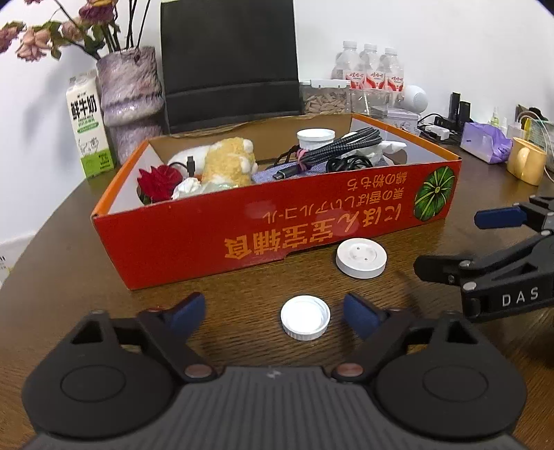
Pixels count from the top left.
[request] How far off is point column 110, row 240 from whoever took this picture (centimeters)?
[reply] approx. 15.2 centimeters
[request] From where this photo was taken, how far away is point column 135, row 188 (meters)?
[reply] approx. 0.225 meters
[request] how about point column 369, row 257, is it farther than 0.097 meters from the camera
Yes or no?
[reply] yes
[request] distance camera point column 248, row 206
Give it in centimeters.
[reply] approx. 16.6 centimeters
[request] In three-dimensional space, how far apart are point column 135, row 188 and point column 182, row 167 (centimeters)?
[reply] approx. 7.7 centimeters
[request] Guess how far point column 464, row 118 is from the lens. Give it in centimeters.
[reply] approx. 60.1 centimeters
